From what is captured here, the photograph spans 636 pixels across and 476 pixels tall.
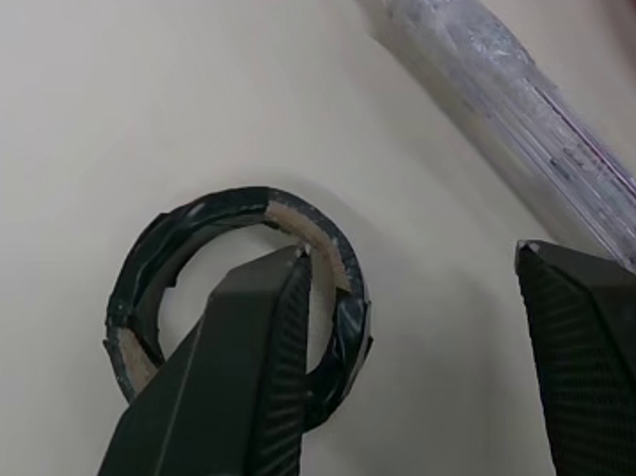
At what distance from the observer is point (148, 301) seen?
0.119 metres

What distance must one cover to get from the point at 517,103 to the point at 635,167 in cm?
2.5

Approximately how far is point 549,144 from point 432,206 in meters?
0.023

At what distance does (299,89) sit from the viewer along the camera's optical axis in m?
0.131

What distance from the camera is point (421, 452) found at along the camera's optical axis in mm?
111

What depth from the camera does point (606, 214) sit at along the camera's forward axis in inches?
4.33

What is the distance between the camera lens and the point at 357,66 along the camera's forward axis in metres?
0.130

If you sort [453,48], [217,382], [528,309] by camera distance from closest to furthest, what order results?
1. [217,382]
2. [528,309]
3. [453,48]

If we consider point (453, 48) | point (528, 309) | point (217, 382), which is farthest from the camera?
point (453, 48)

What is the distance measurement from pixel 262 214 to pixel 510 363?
0.158ft

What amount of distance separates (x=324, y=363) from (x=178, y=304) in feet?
0.094

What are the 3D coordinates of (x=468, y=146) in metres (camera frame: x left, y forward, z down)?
(-0.027, 0.124, -0.016)

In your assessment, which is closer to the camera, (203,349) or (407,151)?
(203,349)

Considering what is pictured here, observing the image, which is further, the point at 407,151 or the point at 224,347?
the point at 407,151

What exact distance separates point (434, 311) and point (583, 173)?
34 millimetres

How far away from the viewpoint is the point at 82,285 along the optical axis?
127 mm

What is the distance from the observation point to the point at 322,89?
0.130 m

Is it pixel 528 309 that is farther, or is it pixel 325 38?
pixel 325 38

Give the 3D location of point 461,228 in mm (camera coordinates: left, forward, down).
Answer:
(-25, 121, -2)

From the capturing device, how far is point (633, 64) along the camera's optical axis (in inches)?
4.81

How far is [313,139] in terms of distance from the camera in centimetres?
12.9

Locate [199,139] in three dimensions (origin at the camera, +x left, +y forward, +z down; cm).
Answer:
(2.2, 13.1, -1.8)
